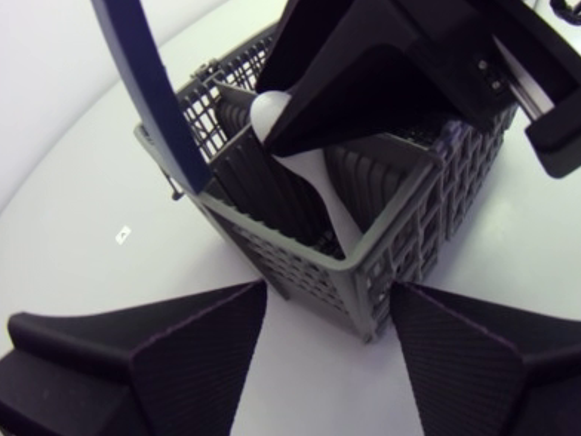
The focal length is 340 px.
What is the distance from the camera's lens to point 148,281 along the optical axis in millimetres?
262

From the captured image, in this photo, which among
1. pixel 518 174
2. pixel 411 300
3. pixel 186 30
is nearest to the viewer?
pixel 411 300

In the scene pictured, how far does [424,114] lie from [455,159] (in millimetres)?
42

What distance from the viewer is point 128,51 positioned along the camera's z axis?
0.270ft

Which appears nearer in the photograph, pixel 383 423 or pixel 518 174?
pixel 383 423

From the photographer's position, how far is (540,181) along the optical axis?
0.672 feet

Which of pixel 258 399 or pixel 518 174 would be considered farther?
pixel 518 174

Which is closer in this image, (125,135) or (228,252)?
(228,252)

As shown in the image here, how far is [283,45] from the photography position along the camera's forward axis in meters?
0.140

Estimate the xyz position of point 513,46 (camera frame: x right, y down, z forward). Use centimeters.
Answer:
(5.1, -4.0, 5.8)

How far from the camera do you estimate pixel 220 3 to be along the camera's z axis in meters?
0.680

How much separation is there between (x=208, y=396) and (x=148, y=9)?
2.408 feet

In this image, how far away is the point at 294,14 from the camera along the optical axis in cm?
12.7

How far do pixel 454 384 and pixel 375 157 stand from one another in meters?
0.115

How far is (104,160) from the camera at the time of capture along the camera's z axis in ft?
1.305

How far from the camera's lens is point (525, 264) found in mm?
178

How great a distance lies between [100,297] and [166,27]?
1.951ft

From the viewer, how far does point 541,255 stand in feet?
0.578

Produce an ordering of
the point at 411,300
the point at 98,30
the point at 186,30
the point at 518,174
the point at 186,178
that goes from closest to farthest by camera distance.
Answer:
the point at 411,300
the point at 186,178
the point at 518,174
the point at 98,30
the point at 186,30

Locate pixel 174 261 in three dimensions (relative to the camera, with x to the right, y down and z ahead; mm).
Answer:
(-97, 36, 265)

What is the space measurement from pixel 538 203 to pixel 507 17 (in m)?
0.194

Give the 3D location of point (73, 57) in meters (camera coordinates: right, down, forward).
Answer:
(-0.416, -0.288, 0.479)

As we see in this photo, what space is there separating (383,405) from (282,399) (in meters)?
0.059
